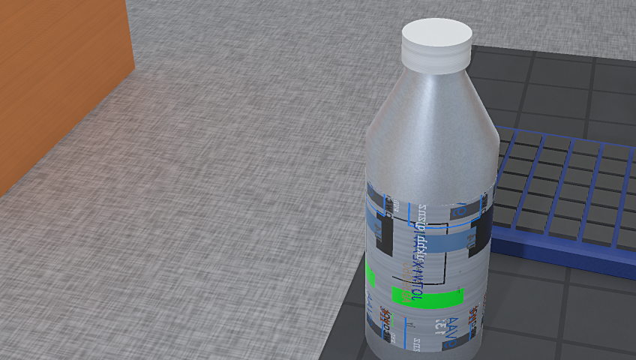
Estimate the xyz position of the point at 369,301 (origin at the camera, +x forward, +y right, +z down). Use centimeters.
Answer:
(46.9, 2.6, 6.1)

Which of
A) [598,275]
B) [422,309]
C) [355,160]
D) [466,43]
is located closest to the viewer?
[466,43]

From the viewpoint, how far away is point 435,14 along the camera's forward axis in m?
2.876

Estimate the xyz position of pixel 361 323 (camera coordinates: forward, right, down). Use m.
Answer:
(0.501, 0.024, 0.077)

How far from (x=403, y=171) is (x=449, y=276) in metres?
0.061

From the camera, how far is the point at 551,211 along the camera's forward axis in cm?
56.0

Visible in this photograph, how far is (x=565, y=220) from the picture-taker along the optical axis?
54.7cm

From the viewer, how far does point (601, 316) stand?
50.1 centimetres

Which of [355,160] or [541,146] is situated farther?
[355,160]

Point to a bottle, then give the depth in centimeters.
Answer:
(429, 202), 41.2 centimeters

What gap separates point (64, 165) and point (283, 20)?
0.957m

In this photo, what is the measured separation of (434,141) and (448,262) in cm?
6.2

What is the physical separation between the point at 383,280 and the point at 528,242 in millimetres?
127

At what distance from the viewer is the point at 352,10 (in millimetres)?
2924

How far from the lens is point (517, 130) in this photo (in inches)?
25.29

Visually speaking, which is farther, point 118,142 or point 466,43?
point 118,142

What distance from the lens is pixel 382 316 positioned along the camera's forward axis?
0.461 meters

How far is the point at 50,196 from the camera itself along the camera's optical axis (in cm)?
207.4
